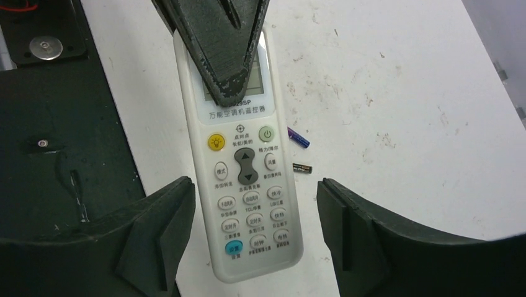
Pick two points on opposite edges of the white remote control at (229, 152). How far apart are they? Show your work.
Physical size ≈ 4.6 cm
Endpoints: (193, 158), (287, 143)
Apparent size = √((287 − 193)² + (158 − 143)²) = 95 px
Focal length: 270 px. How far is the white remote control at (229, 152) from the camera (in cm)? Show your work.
Depth = focal length × physical size / apparent size = 270 × 4.6 / 95 = 13.1 cm
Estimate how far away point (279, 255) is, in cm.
13.8
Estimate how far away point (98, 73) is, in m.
0.310
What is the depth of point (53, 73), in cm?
29.3
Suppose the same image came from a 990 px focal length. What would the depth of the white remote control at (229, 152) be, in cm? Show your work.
Depth = focal length × physical size / apparent size = 990 × 4.6 / 95 = 47.9 cm
